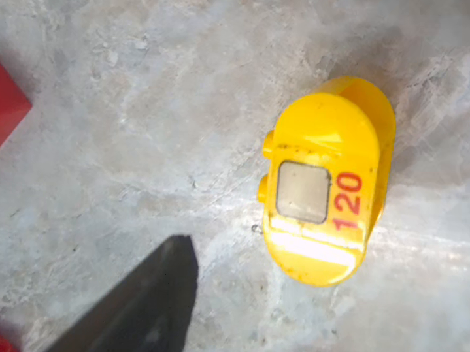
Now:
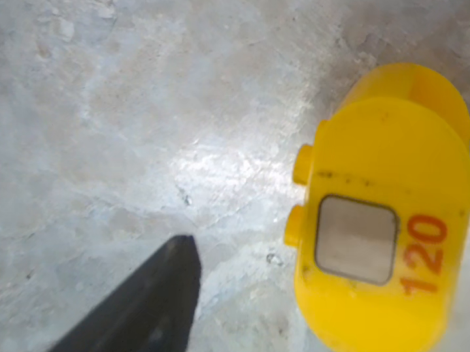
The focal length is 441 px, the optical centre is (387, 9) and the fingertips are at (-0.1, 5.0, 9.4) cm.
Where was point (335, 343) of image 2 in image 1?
[291, 270]
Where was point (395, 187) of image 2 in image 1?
[327, 153]
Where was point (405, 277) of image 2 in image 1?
[336, 217]
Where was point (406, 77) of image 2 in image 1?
[345, 83]
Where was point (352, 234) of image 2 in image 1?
[300, 188]
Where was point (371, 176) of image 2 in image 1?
[312, 146]
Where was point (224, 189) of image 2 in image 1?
[221, 174]
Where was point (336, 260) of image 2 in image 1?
[290, 208]
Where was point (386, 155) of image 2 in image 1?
[321, 131]
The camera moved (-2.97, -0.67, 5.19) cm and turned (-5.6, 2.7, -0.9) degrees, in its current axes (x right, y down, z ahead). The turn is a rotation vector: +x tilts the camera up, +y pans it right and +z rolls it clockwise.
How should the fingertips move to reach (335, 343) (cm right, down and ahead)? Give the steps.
Match in image 1: (291, 270)
Lens distortion: small
Corrected for the turn = (291, 270) rotated by (5.6, -2.7, 0.9) degrees = (271, 216)
Parallax in y = 216 - 343 = -127 px
Pixels from centre = 216 - 9 = 207 px
Depth = (focal length * move down - pixels from centre * move ahead) / parallax = (441 * (-0.67) - 207 * 5.19) / (-127) = (-295.47 - 1074.33) / (-127) = -1369.8 / (-127) = 10.8 cm
Right of the camera ≈ -1.2 cm
Down from the camera ≈ 7.7 cm
Offset = (right, down, depth) - fingertips = (-1.2, 7.7, 10.8) - (-0.1, 5.0, 9.4) = (-1.1, 2.7, 1.4) cm
Between the fingers? no
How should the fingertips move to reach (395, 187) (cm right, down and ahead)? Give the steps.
Match in image 1: (327, 153)
Lens distortion: small
Corrected for the turn = (327, 153) rotated by (5.6, -2.7, 0.9) degrees = (306, 106)
Parallax in x = 306 - 395 = -89 px
Pixels from centre = 306 - 387 = -81 px
Depth = (focal length * move right - pixels from centre * move ahead) / parallax = (441 * (-2.97) - (-81) * 5.19) / (-89) = (-1309.77 - (-420.39)) / (-89) = -889.38 / (-89) = 10.0 cm
Right of the camera ≈ 0.2 cm
Down from the camera ≈ 3.8 cm
Offset = (right, down, depth) - fingertips = (0.2, 3.8, 10.0) - (-0.1, 5.0, 9.4) = (0.3, -1.2, 0.6) cm
Between the fingers? maybe
